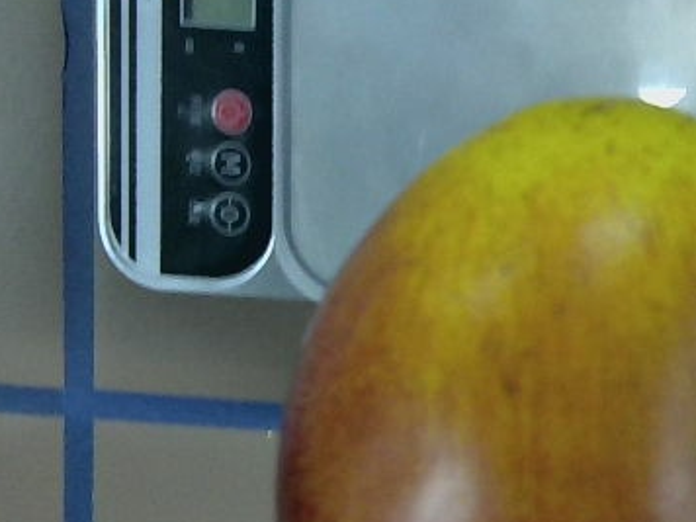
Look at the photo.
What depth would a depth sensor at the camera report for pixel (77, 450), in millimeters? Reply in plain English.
Approximately 304 millimeters.
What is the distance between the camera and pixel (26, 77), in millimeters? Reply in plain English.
Estimated at 280 millimeters.
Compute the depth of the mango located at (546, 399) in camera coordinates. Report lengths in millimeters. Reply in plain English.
The mango located at (546, 399) sits about 108 millimeters away.
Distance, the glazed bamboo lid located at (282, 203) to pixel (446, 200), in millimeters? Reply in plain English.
I can't tell, because I don't see any glazed bamboo lid.
